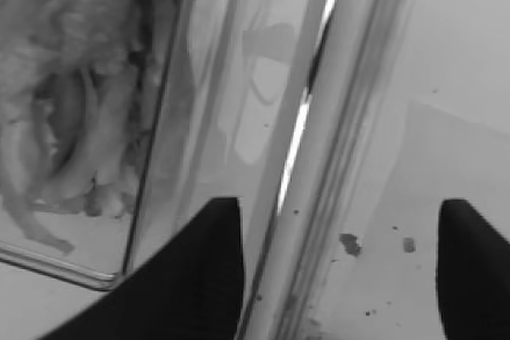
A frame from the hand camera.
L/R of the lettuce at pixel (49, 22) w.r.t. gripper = Left
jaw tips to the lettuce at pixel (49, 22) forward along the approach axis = 70 millimeters
